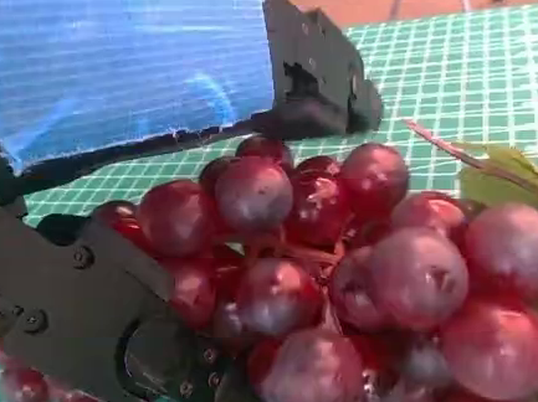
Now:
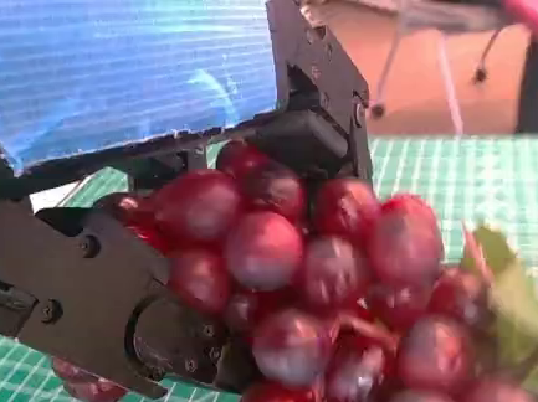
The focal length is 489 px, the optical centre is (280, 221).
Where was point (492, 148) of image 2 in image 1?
[526, 15]
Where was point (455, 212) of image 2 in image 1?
[493, 79]
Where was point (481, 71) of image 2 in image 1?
out of view
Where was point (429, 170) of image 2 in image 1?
[458, 43]
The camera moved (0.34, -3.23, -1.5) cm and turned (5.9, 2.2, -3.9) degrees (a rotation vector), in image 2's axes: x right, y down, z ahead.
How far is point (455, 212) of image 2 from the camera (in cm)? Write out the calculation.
Same point in image 1: (493, 79)
Lens distortion: small
With the camera's turn undone = (493, 79) rotated by (-5.9, -2.2, 3.9) degrees = (474, 147)
Shift in y = 147 - 212 = -65 px
Pixels from centre = 147 - 221 = -74 px
Depth = (focal length · move down - pixels from centre · move ahead) / shift = (489 · (-3.23) - (-74) · (-1.5)) / (-65) = (-1579.47 - 111) / (-65) = -1690.47 / (-65) = 26.0 cm
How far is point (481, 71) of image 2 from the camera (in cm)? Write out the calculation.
Same point in image 1: out of view, so can't triangulate
Depth ≈ 228.0 cm
